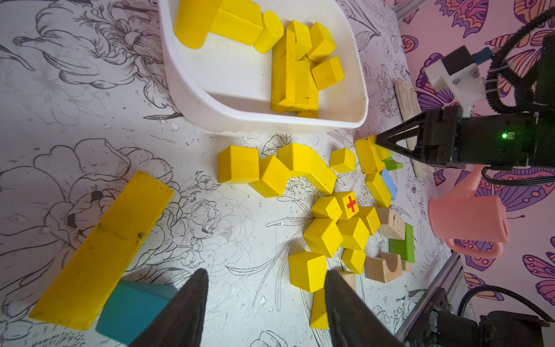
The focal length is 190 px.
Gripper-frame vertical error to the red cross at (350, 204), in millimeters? The up/down offset of the red cross at (350, 204) from the tool axis, in the gripper's frame, is 67 millimetres down.
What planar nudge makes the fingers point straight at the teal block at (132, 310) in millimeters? I'd say 89 millimetres to the left and 46 millimetres down.
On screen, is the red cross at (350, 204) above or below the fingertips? In the picture, the red cross at (350, 204) is above the fingertips.
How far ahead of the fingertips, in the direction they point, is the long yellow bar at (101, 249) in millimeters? Around 27 millimetres forward.
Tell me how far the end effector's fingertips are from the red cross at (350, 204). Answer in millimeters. The fingertips are 198 millimetres from the red cross at (350, 204).
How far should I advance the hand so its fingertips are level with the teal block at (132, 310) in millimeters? 13 millimetres or so.
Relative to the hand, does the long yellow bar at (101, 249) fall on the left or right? For the long yellow bar at (101, 249), it's left.
